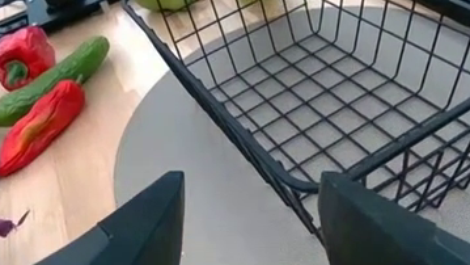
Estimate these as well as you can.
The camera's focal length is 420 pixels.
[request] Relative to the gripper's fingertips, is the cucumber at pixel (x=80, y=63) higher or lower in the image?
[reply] Higher.
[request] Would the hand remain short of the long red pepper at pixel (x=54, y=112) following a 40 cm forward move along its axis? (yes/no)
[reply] No.
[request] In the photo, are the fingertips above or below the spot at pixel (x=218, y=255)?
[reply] Above.
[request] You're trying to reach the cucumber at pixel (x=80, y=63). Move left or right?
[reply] left
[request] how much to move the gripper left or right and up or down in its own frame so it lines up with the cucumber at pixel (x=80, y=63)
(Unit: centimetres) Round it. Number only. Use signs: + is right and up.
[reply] [-18, -5]
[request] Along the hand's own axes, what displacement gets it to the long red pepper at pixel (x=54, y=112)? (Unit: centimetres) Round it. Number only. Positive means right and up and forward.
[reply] [-18, -9, 32]
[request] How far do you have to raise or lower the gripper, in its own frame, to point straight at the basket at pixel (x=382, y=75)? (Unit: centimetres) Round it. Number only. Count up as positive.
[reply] -4
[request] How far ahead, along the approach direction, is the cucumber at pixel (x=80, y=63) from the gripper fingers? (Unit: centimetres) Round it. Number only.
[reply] 40
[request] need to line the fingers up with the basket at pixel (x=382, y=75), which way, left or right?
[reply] right
